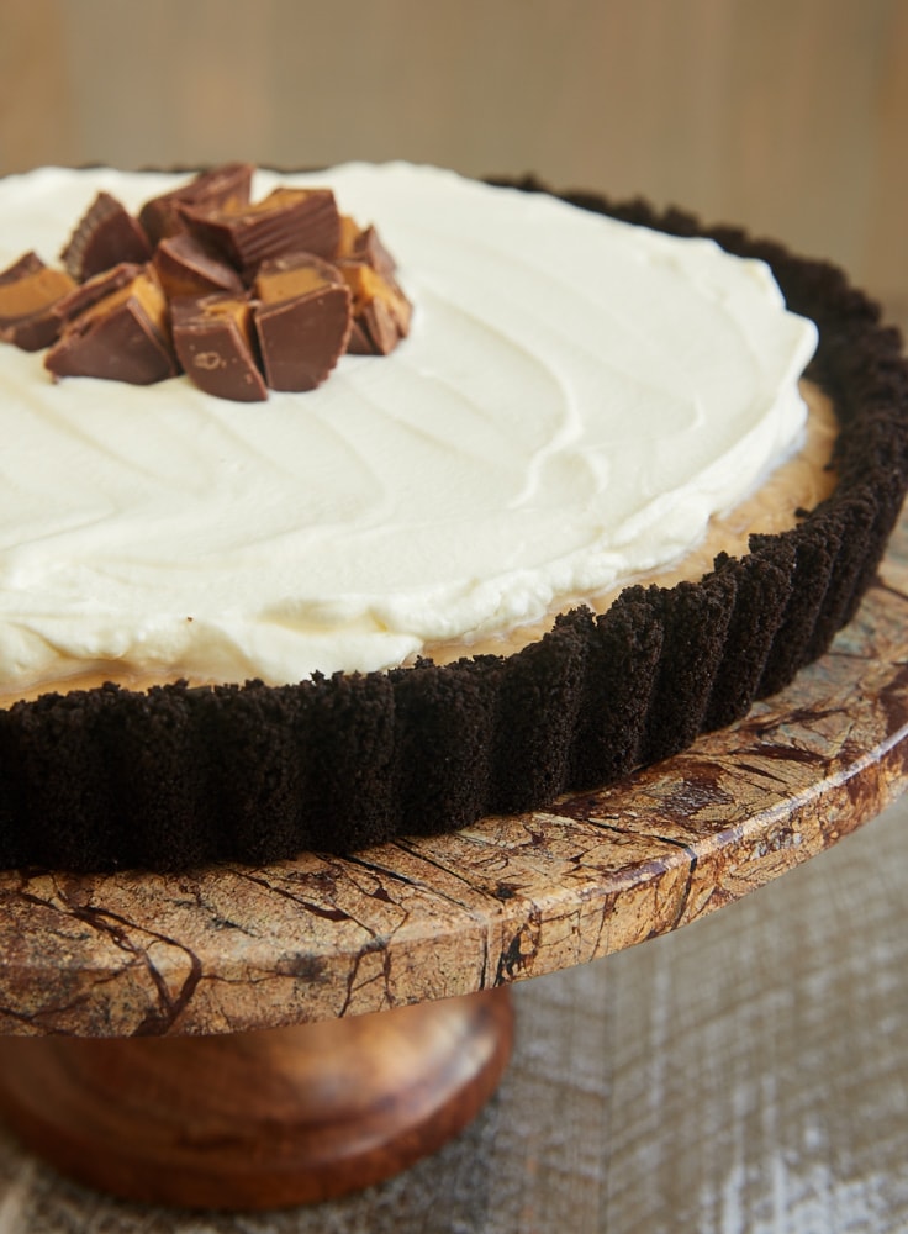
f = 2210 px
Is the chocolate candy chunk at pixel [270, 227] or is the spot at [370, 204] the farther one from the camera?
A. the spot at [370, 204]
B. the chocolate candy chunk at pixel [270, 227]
A.

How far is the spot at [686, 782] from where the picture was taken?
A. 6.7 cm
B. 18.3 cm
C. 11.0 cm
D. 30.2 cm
D.

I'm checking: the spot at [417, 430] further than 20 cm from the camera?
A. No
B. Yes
B.

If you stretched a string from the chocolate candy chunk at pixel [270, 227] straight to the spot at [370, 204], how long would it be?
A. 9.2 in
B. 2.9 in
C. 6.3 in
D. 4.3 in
B.

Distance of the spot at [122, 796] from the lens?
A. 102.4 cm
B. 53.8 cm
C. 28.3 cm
C.

